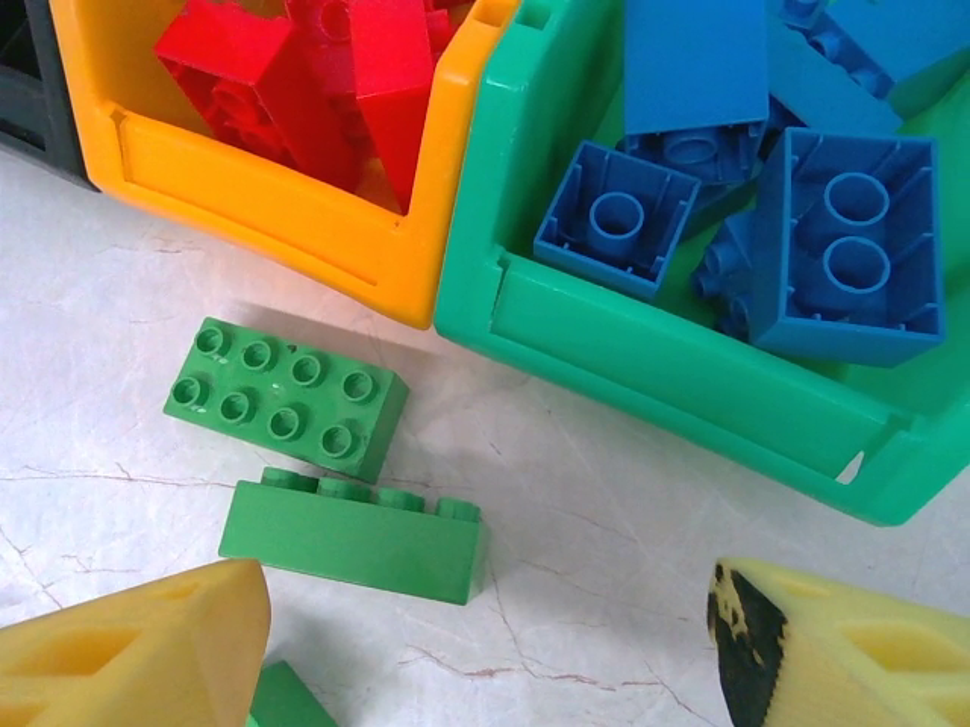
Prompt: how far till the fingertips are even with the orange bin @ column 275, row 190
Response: 9.7 cm

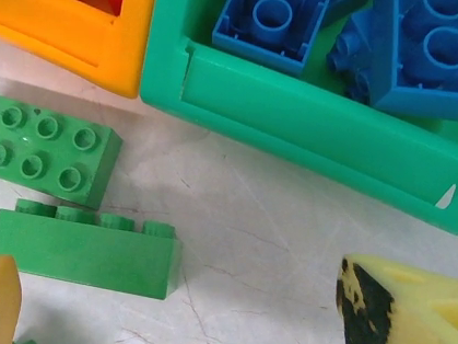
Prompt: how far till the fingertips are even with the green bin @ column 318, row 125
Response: 5.3 cm

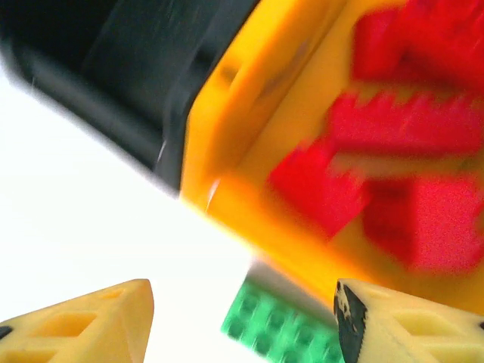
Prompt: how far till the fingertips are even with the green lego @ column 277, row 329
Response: 3.6 cm

